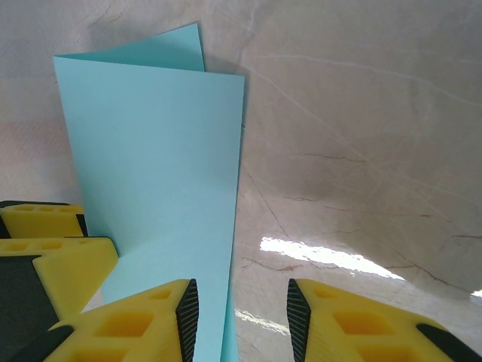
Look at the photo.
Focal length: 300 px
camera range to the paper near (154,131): 5 inches
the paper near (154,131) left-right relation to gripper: left
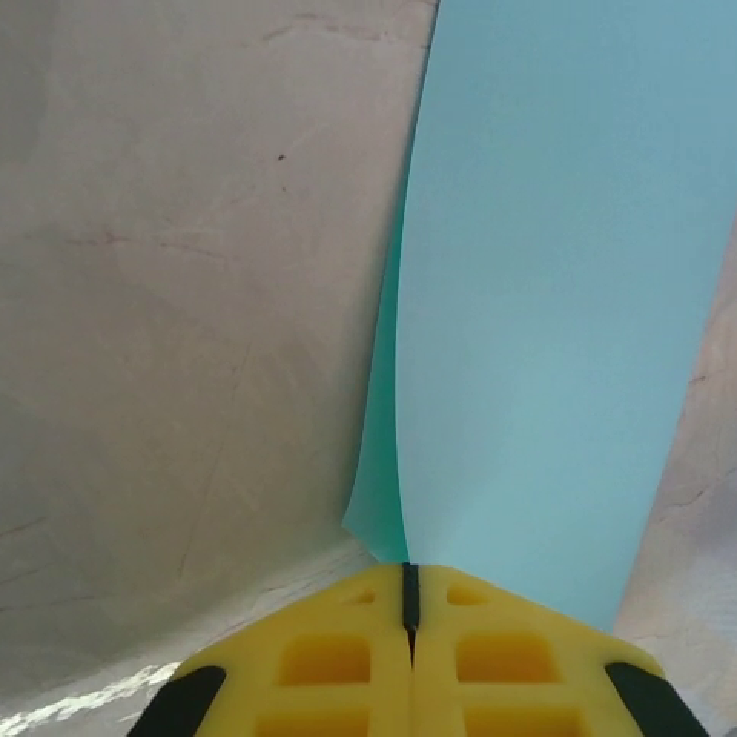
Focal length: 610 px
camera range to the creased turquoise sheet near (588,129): 4 inches
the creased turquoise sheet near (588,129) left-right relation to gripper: right
